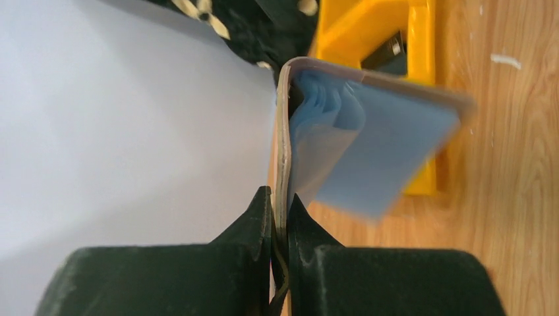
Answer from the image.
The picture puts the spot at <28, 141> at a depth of 0.59 metres.
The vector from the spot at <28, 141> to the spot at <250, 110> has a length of 0.50 metres.
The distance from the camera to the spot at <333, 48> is 0.45 metres.
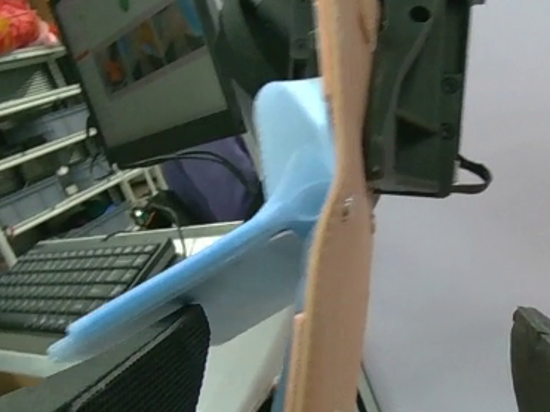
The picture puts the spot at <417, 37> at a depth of 0.22 metres.
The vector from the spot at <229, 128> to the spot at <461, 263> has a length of 0.30 metres.
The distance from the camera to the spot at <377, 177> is 0.18 metres.
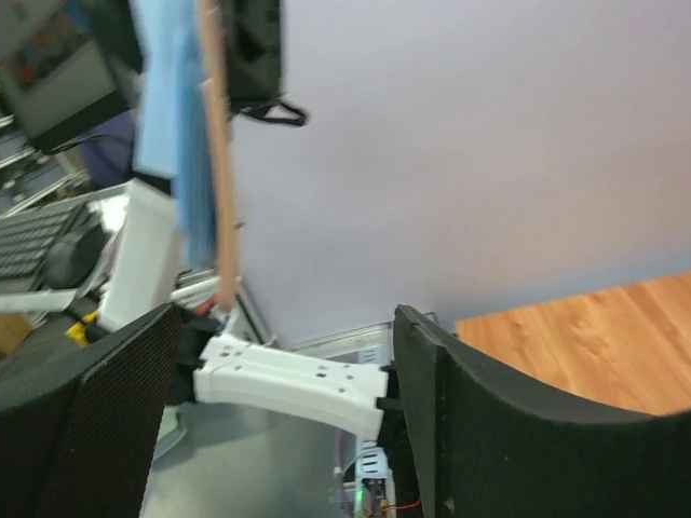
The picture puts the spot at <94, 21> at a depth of 0.31 metres.
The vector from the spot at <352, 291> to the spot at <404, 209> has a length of 0.17 metres.
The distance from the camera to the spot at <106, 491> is 0.09 metres.
